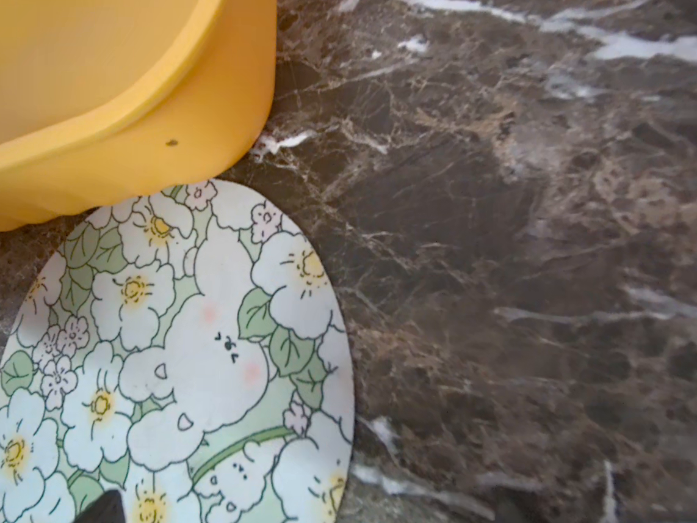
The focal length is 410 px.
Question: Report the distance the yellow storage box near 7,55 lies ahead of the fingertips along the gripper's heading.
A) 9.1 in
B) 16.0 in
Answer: A

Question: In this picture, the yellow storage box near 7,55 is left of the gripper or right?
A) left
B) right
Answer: A

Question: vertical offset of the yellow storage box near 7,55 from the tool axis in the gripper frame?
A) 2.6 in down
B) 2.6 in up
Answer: B

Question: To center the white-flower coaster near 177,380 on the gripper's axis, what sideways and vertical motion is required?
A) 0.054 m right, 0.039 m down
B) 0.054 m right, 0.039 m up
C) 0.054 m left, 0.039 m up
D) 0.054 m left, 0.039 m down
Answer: D

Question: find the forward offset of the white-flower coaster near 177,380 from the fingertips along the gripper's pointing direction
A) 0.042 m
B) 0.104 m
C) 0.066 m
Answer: C

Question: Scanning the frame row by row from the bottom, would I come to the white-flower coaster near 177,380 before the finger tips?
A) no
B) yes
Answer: A

